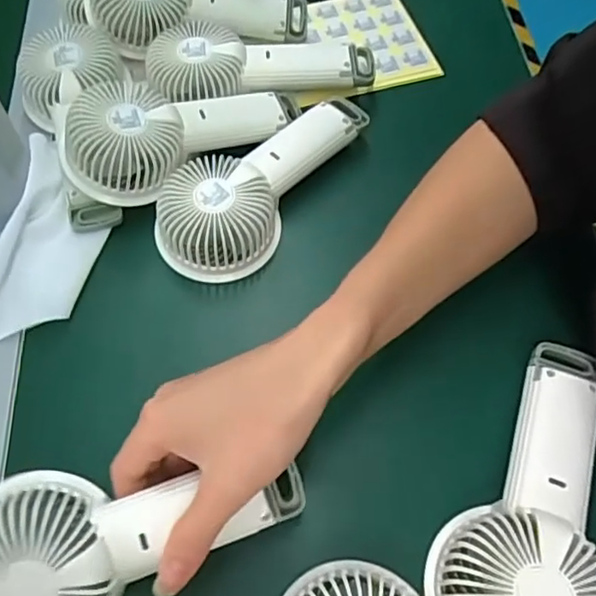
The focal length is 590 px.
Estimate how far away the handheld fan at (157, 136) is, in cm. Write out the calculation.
Edge pixels: (56, 136), (295, 116)
Actual size ≈ 17.9 cm
Size in the image = √((295 - 56)² + (136 - 116)²) = 240 px
Depth = focal length · actual size / size in the image = 590 · 17.9 / 240 = 44.0 cm
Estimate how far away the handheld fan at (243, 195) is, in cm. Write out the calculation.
Edge pixels: (336, 99), (202, 283)
Actual size ≈ 16.6 cm
Size in the image = √((336 - 202)² + (283 - 99)²) = 228 px
Depth = focal length · actual size / size in the image = 590 · 16.6 / 228 = 43.0 cm
